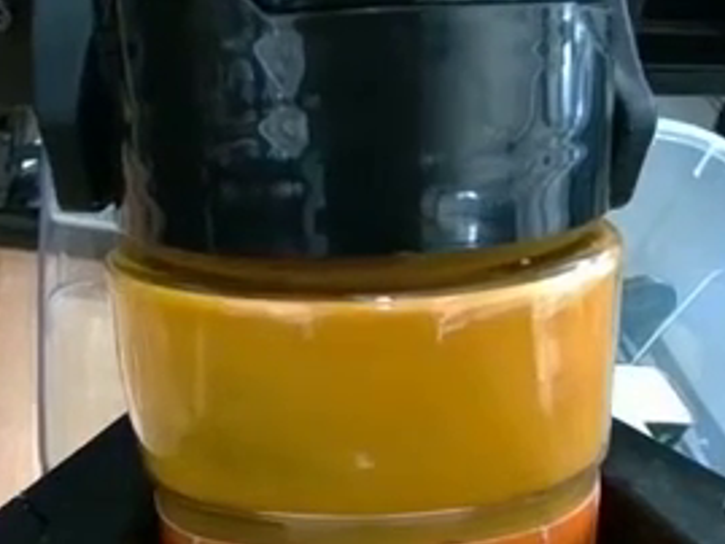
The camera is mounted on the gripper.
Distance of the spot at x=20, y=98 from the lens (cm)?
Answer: 13.5 cm or so.
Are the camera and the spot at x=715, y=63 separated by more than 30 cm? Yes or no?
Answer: no
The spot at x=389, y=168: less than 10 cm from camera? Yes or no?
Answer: yes
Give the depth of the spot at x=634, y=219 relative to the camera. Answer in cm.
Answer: Roughly 49.6 cm from the viewpoint.
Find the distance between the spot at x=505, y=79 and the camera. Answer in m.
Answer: The camera is 0.062 m from the spot at x=505, y=79.
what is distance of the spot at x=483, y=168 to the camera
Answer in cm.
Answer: Maybe 6.3 cm.
